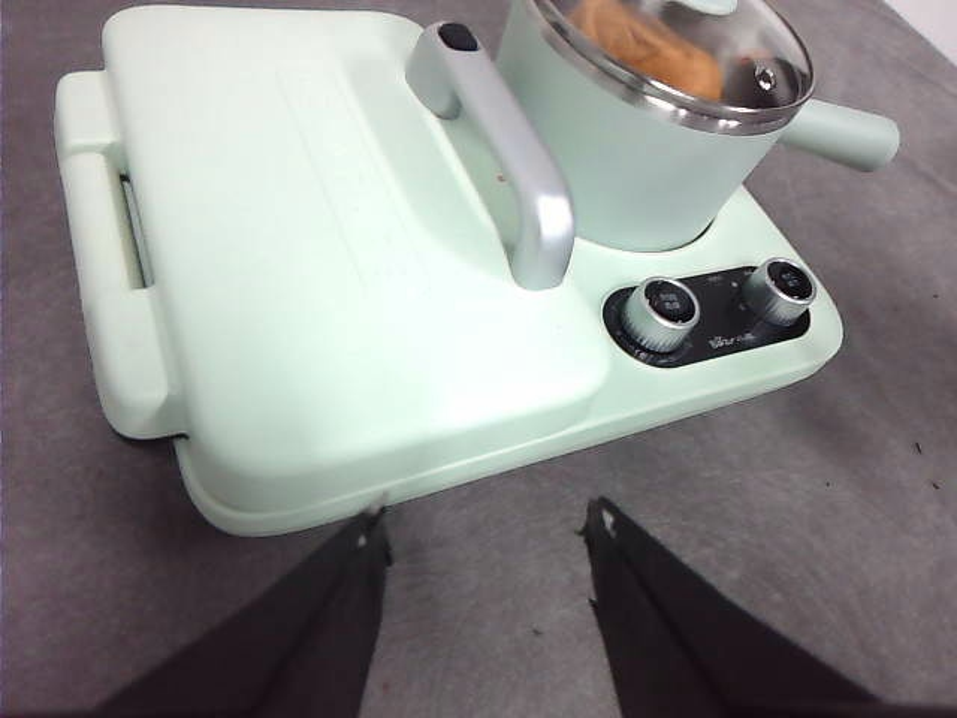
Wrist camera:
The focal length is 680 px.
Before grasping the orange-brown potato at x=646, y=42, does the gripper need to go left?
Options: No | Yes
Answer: No
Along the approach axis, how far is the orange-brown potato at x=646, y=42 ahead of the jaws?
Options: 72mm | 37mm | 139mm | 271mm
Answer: 271mm
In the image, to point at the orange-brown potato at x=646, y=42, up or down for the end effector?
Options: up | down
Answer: up
